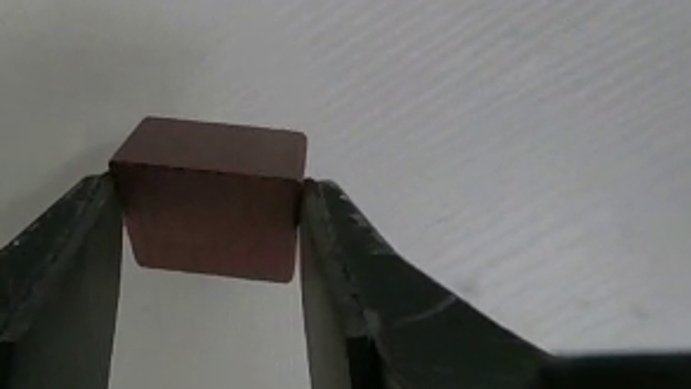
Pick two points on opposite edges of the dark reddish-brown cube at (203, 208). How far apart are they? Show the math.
Actual size ≈ 2.6 cm
Endpoints: (197, 271), (212, 123)
Size in pixels = √((212 - 197)² + (271 - 123)²) = 149 px
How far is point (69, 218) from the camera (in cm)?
12.3
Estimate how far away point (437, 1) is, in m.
0.194
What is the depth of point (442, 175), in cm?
20.0
